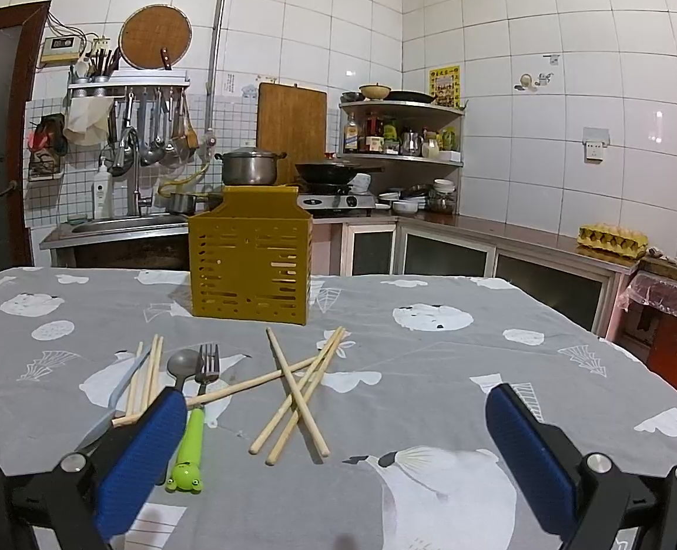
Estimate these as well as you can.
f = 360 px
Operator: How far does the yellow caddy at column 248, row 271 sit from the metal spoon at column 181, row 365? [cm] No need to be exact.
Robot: 16 centimeters
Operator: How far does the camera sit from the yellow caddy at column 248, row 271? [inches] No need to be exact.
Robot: 17 inches
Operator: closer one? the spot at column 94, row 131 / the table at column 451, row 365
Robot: the table at column 451, row 365
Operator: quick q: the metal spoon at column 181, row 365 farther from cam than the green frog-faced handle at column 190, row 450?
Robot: yes
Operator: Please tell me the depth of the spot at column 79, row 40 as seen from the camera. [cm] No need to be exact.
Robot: 108 centimeters
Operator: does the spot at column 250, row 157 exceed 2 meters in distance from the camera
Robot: no
